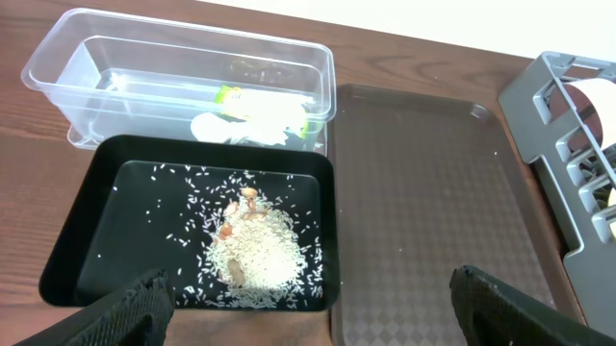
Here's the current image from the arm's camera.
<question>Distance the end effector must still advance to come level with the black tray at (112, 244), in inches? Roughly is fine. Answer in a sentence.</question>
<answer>In the pointing direction, the distance still to close between the jaws and the black tray at (112, 244) is 8 in.</answer>
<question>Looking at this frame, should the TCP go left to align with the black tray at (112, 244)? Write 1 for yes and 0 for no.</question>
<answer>1</answer>
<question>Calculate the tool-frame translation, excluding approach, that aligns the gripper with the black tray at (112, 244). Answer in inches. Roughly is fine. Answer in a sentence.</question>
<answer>It's 8 in to the left and 6 in down in the gripper's frame.</answer>
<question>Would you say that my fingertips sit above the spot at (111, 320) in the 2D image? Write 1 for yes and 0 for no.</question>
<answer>1.</answer>
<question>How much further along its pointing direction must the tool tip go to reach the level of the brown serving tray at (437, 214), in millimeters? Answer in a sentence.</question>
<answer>The axial distance from the jaws to the brown serving tray at (437, 214) is 286 mm.</answer>
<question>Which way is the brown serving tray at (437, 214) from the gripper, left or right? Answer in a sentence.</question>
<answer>Aligning the TCP with the brown serving tray at (437, 214) requires a shift to the right.</answer>
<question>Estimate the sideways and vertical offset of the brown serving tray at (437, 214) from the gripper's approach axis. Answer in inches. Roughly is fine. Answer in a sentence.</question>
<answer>Move the gripper 7 in to the right and 6 in down.</answer>
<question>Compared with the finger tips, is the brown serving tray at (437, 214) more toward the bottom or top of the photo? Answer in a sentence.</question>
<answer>The brown serving tray at (437, 214) is nearer the top of the photo than the finger tips.</answer>
